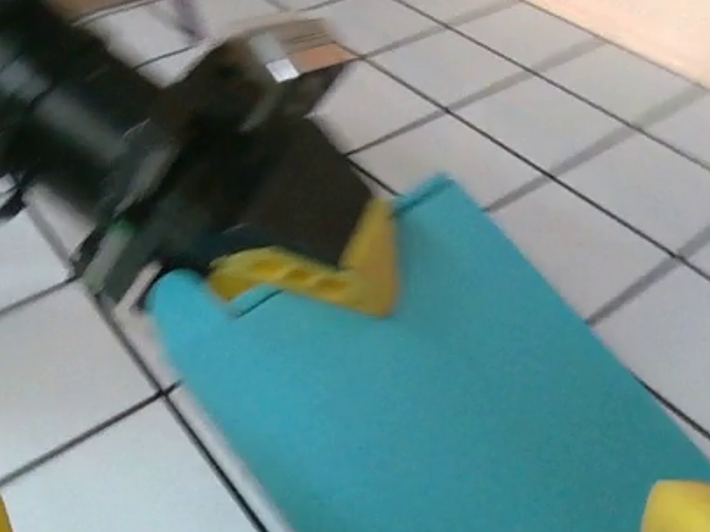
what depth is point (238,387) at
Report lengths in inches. 8.4 in
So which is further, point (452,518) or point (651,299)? point (651,299)
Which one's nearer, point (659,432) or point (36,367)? point (659,432)
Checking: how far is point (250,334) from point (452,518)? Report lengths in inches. 3.4 in
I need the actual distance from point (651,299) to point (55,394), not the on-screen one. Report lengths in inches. 13.1 in
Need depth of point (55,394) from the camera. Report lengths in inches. 13.3 in
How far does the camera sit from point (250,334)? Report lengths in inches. 8.8 in
